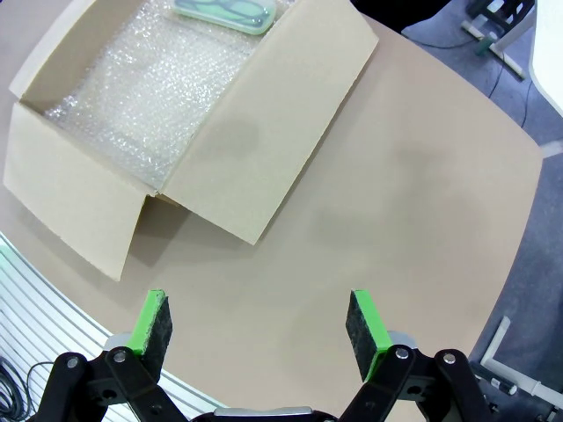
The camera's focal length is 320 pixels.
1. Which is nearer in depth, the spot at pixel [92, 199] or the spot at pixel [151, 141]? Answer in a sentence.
The spot at pixel [92, 199] is closer.
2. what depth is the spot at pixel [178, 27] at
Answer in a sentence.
It's 39.5 cm away.
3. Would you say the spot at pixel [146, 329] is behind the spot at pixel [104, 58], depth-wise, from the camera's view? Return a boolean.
False
